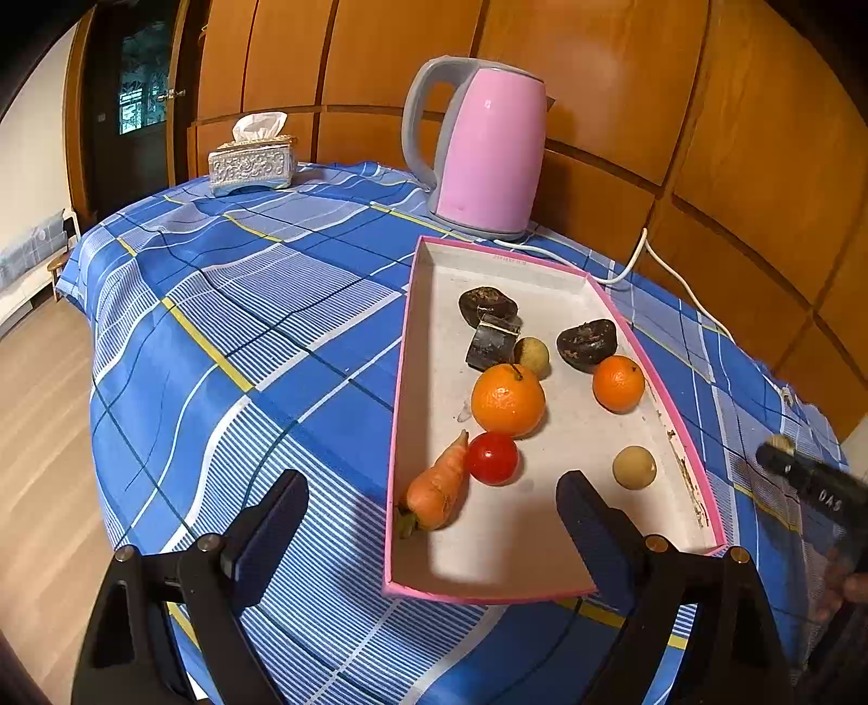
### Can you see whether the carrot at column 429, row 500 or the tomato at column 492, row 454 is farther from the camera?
tomato

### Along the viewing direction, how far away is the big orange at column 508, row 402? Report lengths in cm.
16.7

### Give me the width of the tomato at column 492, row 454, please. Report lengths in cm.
2.5

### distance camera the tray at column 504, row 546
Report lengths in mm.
140

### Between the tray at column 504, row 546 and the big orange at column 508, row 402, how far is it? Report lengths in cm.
7.2

